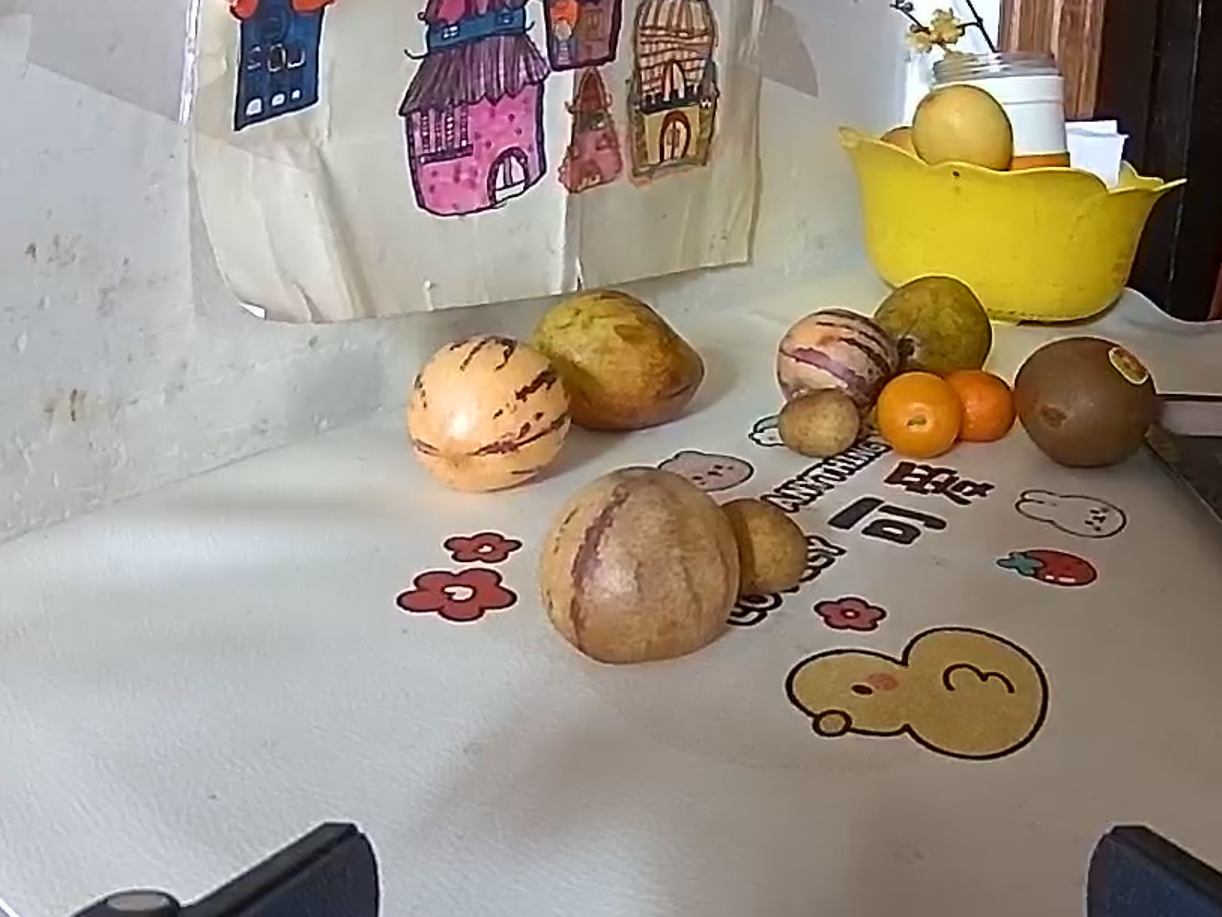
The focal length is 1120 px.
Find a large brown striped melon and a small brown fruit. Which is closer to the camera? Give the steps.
Large brown striped melon: at (834, 346), depth ≈ 41.6 cm
Small brown fruit: at (767, 535), depth ≈ 29.7 cm
Compare the depths: 29.7 < 41.6
Answer: small brown fruit
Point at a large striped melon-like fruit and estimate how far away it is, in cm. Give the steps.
Position in the image: (642, 556)
Edge pixels: (540, 565), (738, 565)
Apparent size = 738 − 540 = 198 px
Actual size ≈ 4.7 cm
Depth = focal length × actual size ÷ apparent size = 1120 × 4.7 ÷ 198 = 26.6 cm
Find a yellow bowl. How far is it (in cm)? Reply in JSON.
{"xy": [1042, 244], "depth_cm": 59.6}
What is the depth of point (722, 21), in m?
0.54
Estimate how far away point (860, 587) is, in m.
0.32
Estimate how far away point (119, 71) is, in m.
0.28
